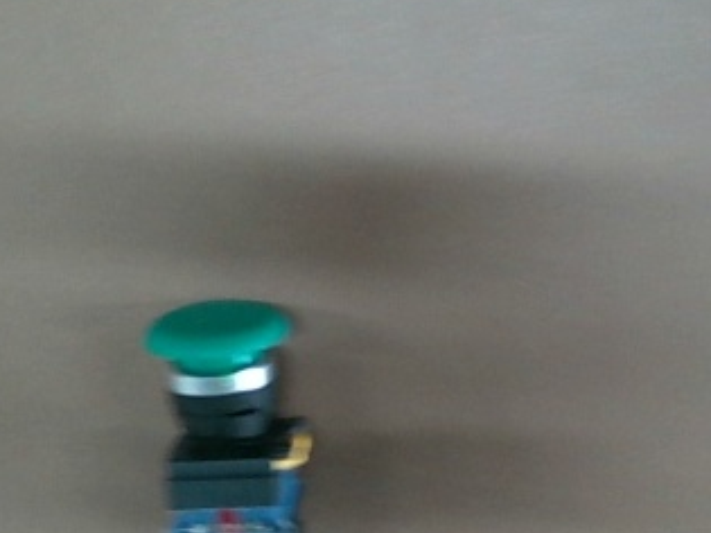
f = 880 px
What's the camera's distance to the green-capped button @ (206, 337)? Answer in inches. It's roughly 9.2 in from the lens.
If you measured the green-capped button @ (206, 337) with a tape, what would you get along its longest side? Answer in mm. About 38 mm, I think.
